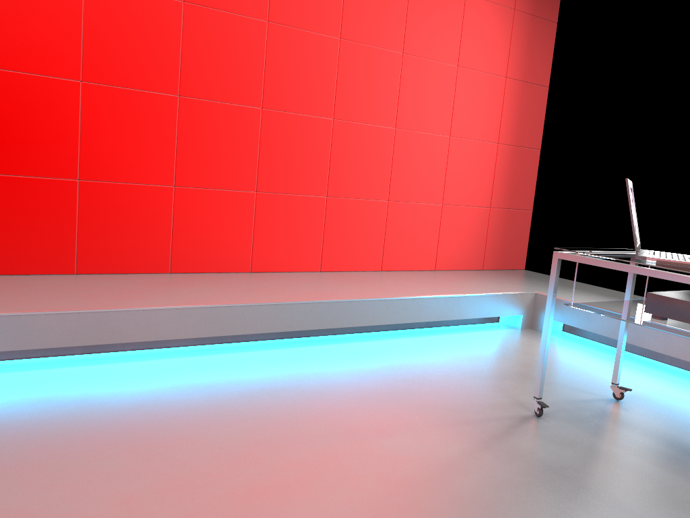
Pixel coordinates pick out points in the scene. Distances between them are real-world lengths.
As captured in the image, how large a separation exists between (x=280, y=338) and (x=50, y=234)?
1.31 metres

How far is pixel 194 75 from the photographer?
3336 millimetres

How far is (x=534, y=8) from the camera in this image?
4620 mm

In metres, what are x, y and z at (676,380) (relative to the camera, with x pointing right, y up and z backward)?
(1.72, -0.63, -3.10)

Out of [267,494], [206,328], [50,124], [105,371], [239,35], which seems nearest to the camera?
[267,494]

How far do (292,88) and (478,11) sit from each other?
163cm

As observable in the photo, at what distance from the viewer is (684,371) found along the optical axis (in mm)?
3283

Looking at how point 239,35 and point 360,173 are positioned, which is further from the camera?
point 360,173

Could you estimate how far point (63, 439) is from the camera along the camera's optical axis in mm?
1877

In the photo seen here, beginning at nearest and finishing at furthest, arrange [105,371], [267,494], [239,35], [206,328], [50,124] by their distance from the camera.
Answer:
[267,494], [105,371], [206,328], [50,124], [239,35]

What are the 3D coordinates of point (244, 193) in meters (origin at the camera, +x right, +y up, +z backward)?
(-0.61, 0.40, -3.61)

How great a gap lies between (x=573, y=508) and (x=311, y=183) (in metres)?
2.58

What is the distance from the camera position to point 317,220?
3.90m

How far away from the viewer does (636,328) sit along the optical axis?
3.36 metres

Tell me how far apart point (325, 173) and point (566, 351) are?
6.03 feet

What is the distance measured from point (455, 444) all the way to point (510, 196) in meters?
3.10

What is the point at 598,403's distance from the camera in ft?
8.68

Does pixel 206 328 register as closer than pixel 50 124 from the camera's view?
Yes

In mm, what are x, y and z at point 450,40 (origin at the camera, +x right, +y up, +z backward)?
(748, 1546, -4239)

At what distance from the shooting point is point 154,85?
3234mm

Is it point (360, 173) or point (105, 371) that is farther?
point (360, 173)

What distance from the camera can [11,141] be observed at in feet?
9.60

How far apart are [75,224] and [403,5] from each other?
2.51 m
